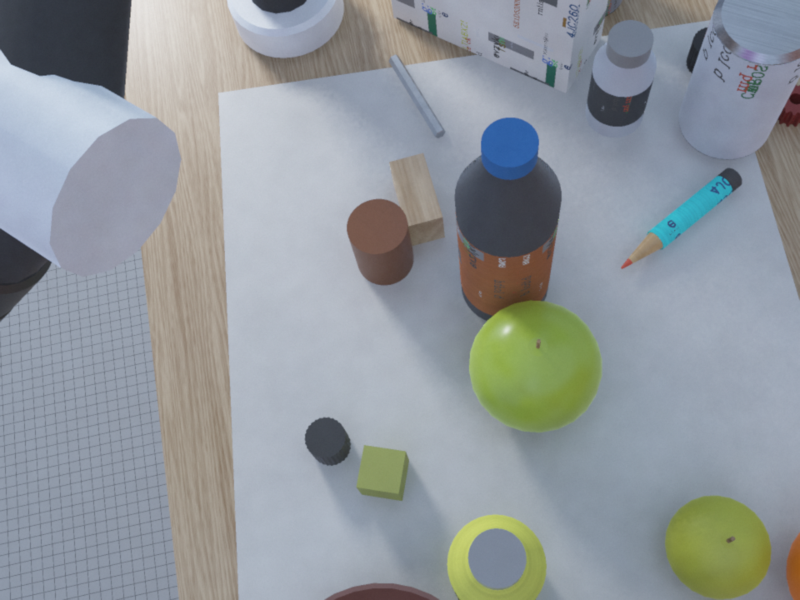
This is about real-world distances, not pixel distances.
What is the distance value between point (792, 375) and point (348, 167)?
0.348 metres

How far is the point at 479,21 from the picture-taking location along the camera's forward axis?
0.682 m

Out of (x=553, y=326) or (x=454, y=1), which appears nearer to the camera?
(x=553, y=326)

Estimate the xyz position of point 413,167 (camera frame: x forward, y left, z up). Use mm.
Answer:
(652, -10, 95)

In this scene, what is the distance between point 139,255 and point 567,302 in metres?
0.990

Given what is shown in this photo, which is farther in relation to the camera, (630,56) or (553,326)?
(630,56)

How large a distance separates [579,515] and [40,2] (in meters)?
0.427

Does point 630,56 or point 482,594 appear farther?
point 630,56

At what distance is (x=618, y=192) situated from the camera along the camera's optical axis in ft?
2.185

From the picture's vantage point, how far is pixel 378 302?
65.1 centimetres

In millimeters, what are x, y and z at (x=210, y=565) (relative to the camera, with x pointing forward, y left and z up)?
(595, 124, -174)

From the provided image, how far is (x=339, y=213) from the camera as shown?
26.80 inches

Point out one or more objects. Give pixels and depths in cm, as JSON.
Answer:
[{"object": "marker", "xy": [687, 214], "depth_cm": 63.7}, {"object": "cylinder", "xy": [381, 241], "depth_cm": 60.9}]

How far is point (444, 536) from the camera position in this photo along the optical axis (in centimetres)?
58.6

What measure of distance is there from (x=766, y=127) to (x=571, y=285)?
173 mm

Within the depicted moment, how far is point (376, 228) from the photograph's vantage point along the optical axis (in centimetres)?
61.3

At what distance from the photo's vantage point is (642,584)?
565mm

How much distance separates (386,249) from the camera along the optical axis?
60.6 cm
